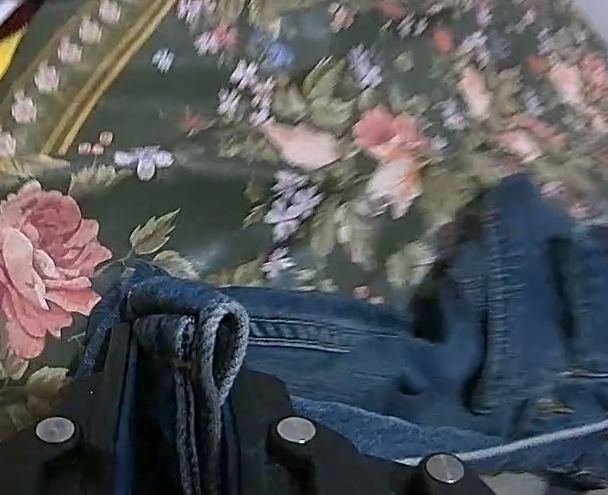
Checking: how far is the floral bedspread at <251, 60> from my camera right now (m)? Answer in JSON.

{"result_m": 0.238}

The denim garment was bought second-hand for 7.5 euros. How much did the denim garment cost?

7.5 euros

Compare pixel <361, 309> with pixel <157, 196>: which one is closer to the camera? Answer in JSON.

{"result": "pixel <157, 196>"}

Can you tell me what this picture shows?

A black gripper is holding a fold of a blue denim garment that lies on a dark green surface with a pattern of pink and purple flowers.

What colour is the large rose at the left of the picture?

The large rose is pink.

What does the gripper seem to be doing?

It seems to be picking up or folding a piece of clothing.

